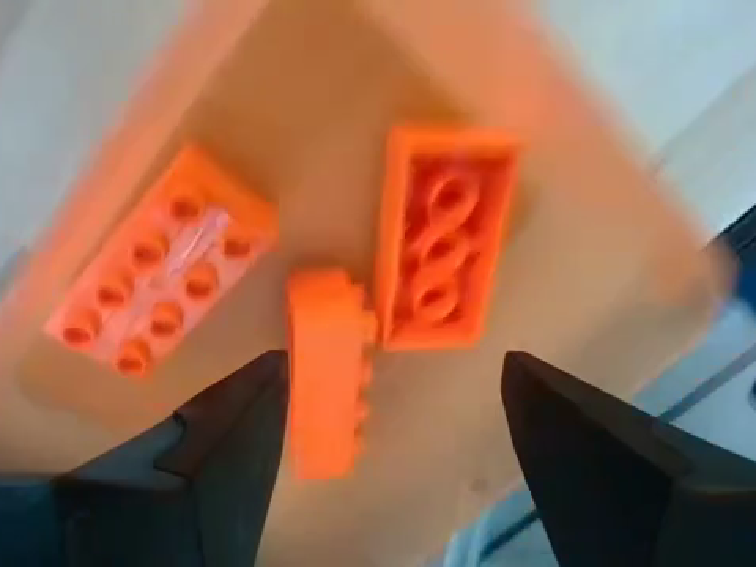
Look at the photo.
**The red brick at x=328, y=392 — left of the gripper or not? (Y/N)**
Y

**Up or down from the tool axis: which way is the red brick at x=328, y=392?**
down

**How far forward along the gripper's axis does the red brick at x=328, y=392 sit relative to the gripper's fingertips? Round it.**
0.04 m

